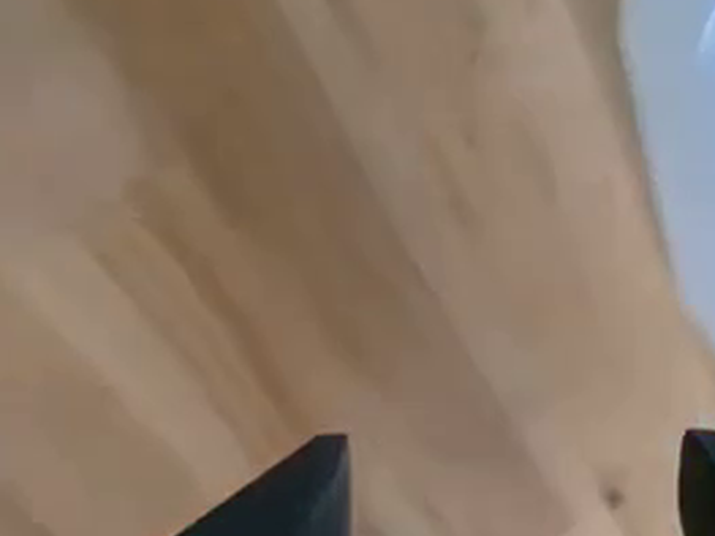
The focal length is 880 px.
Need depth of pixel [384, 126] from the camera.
203 mm.
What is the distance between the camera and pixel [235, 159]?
198 mm.
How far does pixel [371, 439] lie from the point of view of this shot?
243 mm.
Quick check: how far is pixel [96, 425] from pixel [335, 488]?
140 mm.
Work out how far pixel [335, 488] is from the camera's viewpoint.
93 mm.
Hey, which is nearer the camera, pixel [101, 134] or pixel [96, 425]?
Pixel [101, 134].
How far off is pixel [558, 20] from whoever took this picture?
203 mm.
